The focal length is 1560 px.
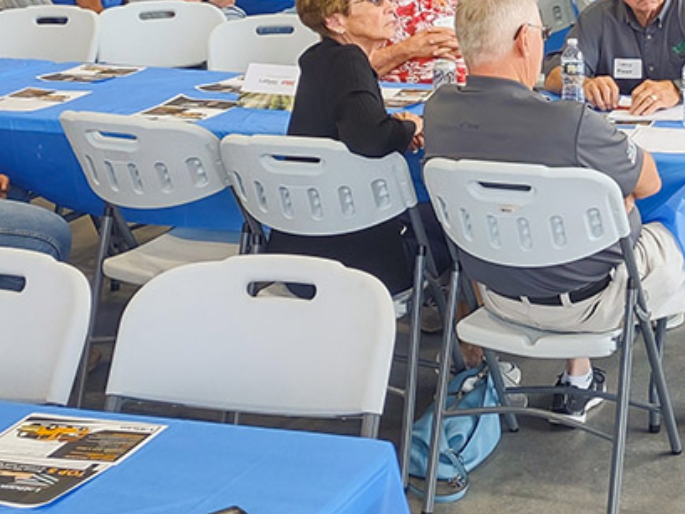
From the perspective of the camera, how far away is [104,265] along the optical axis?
410 centimetres

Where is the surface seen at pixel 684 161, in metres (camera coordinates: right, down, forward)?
(0.79, -0.22, 3.56)

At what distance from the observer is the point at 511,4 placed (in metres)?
3.39

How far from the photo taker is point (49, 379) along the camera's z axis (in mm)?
2611

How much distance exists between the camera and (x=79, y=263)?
17.8ft

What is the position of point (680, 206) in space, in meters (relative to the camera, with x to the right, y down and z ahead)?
(0.78, -0.11, 3.55)

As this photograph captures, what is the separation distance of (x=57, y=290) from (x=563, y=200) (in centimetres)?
111

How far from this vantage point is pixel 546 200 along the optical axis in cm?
324

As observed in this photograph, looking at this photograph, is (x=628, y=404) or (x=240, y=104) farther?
(x=240, y=104)

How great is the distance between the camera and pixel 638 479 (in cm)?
362

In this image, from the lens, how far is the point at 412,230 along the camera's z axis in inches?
151

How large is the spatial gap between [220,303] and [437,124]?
3.49 feet

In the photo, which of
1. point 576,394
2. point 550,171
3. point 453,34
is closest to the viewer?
point 550,171

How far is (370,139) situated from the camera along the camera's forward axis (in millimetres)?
3589

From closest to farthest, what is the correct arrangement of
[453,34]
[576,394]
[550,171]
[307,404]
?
[307,404]
[550,171]
[576,394]
[453,34]

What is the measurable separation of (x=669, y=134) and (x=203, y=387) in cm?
170

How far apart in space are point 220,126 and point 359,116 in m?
0.65

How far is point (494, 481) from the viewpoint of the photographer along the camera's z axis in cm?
368

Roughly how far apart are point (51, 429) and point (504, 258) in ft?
4.50

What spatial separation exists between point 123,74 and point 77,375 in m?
2.41

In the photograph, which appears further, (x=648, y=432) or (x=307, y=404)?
(x=648, y=432)

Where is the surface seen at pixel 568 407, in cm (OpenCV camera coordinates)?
(58, 38, 399)

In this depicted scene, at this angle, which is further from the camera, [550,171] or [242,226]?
[242,226]
